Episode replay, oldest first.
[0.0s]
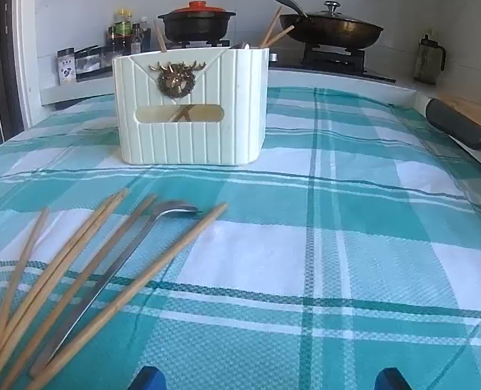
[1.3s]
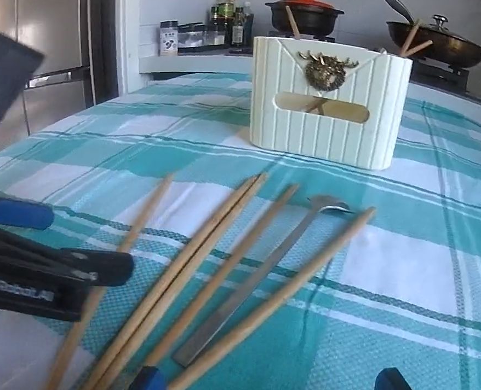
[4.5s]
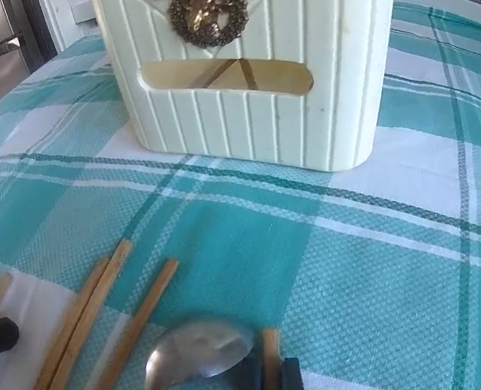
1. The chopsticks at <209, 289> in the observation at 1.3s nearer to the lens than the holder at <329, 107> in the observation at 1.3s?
Yes
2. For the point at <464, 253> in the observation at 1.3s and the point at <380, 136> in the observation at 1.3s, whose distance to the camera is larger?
point at <380, 136> in the observation at 1.3s
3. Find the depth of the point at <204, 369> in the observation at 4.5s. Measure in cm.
11.2
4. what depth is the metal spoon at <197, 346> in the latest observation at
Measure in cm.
11.7
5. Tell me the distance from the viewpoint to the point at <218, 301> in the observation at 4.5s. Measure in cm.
14.0
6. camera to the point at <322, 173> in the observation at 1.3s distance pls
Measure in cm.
31.5
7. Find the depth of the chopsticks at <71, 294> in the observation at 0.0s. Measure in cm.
18.5
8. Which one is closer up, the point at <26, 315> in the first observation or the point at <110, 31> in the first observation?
point at <26, 315> in the first observation
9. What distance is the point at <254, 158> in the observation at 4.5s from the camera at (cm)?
20.1
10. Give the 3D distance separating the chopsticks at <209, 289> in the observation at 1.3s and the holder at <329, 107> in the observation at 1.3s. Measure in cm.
23.3
